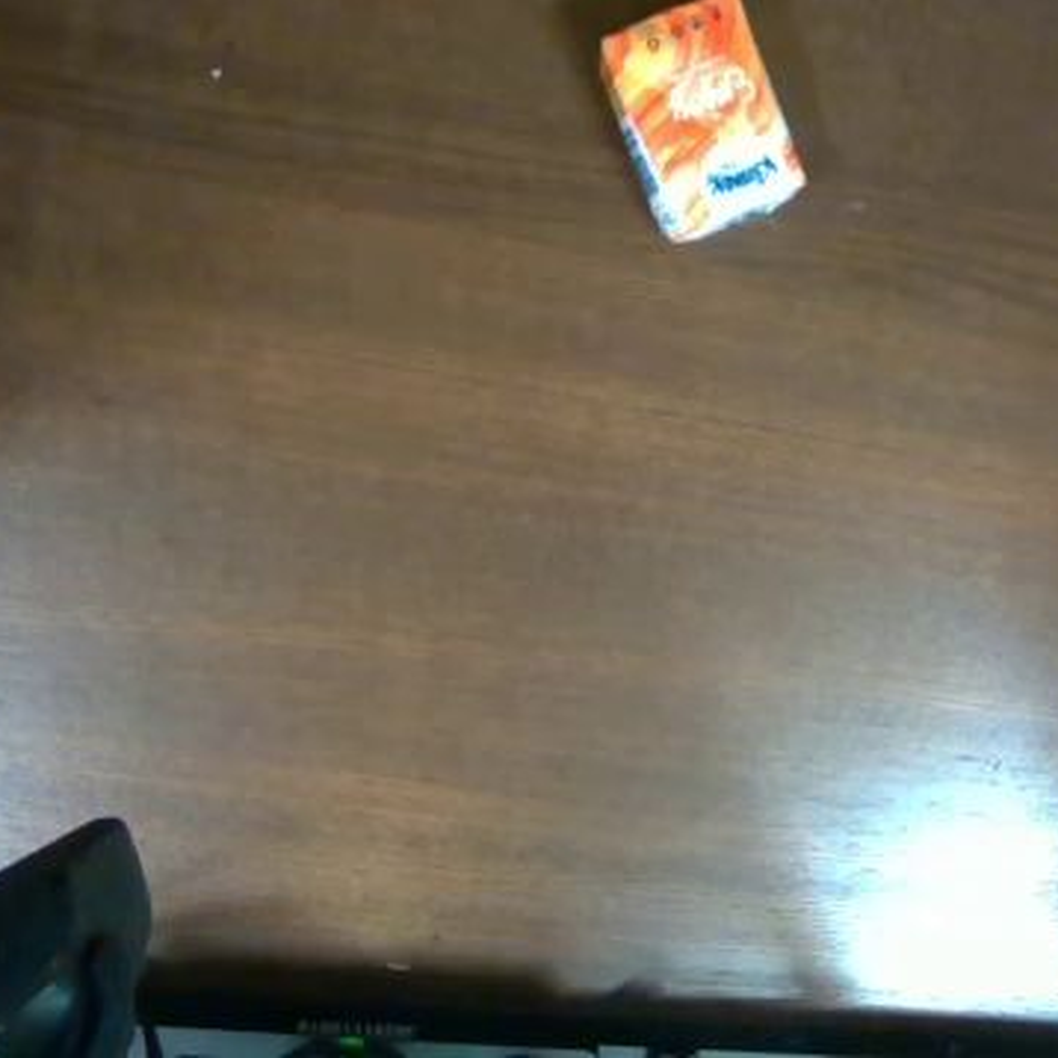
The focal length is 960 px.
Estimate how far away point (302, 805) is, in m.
0.38
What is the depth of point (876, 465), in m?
0.40
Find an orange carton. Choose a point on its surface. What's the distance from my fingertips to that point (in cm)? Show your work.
Where the fingertips would meet: at (616, 867), depth ≈ 9.5 cm
Orange carton: at (687, 78), depth ≈ 34.0 cm
Ahead = object depth - fingertip depth = 34.0 - 9.5 = 24.5 cm
Right of the fingertips ≈ 2.3 cm
Down from the fingertips ≈ -19.3 cm
Total distance = √(ahead² + right² + down²) = √(24.5² + 2.3² + (-19.3)²) = 31.3 cm
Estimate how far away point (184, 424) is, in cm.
35.5
